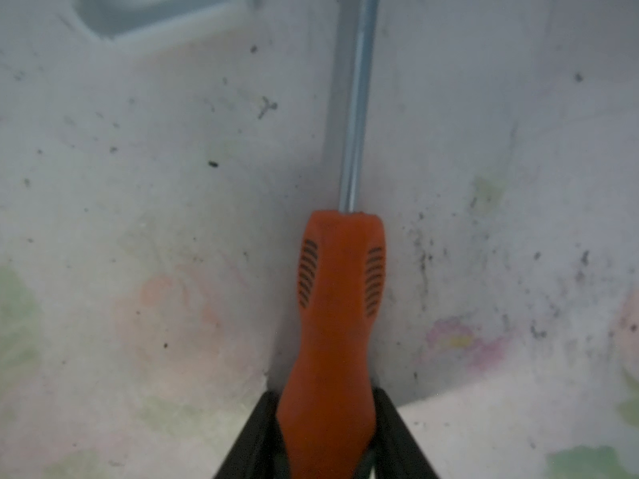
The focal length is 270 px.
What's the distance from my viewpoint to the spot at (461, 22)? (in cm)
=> Around 6.7 cm
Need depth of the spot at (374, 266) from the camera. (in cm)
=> Around 6.6 cm
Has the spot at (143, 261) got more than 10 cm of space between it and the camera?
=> No
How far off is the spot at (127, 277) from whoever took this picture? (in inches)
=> Around 3.3 in
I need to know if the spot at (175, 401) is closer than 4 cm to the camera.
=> No
